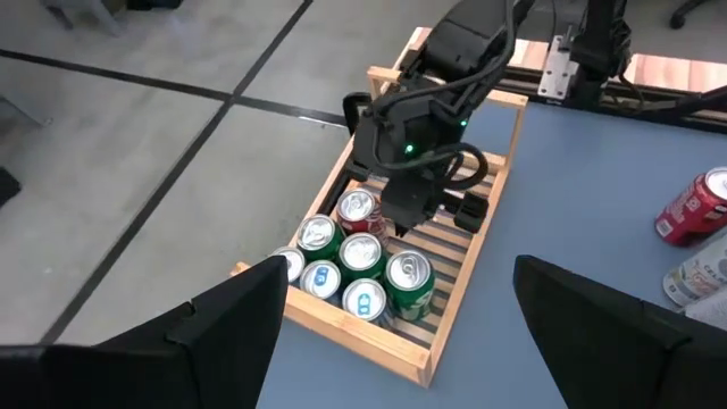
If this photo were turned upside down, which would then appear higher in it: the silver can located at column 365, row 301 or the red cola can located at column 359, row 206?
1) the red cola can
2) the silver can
2
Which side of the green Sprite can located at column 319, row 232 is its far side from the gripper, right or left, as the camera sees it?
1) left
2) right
1
